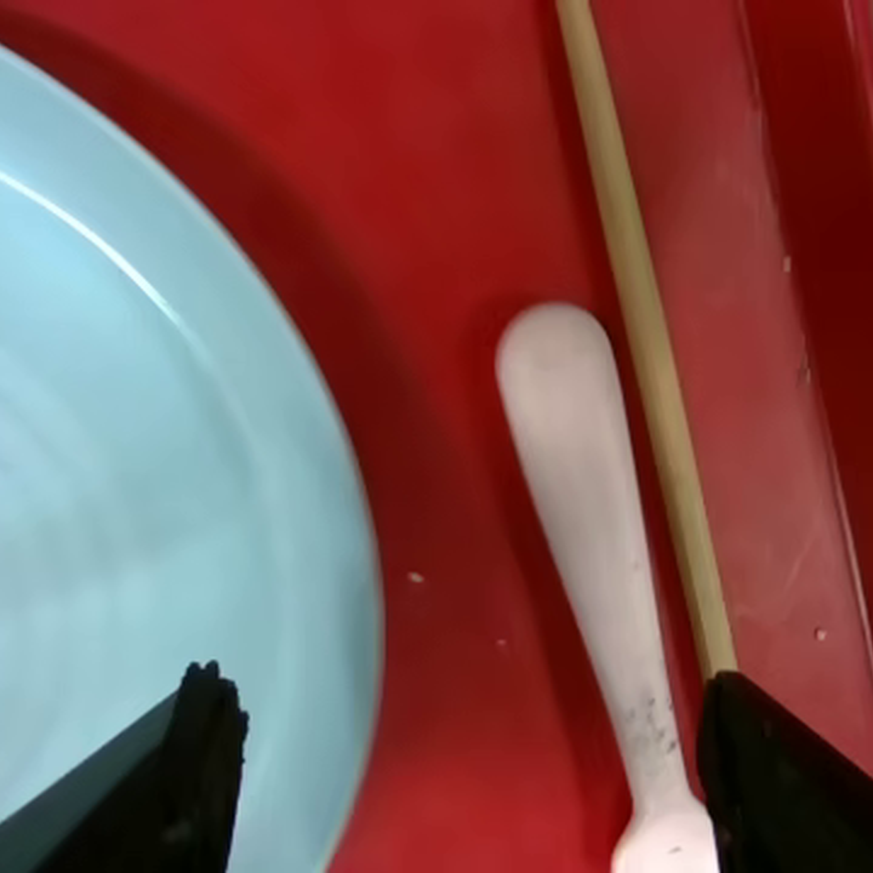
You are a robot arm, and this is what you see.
Operator: End effector frame, image vertical: up or down toward the red tray at 360,122? Use a full sentence.
Robot: In the camera picture, the vertical way to aim at the red tray at 360,122 is up.
Operator: The red tray at 360,122 sits on which side of the fingers, left or right? Use a full sentence.
Robot: Relative to the gripper, the red tray at 360,122 is on the left.
Operator: what move, relative to the hand itself, reaches the blue plate at 30,510
Use a full sentence.
Robot: The arm brings its fingertips to the blue plate at 30,510 by translating the gripper 0.070 m to the left, 0.007 m up and 0.037 m forward.
Operator: How far forward must the end effector still travel before its fingertips draw level with the red tray at 360,122? Use a full sentence.
Robot: Along where the gripper points, the separation between its tips and the red tray at 360,122 is 0.070 m.
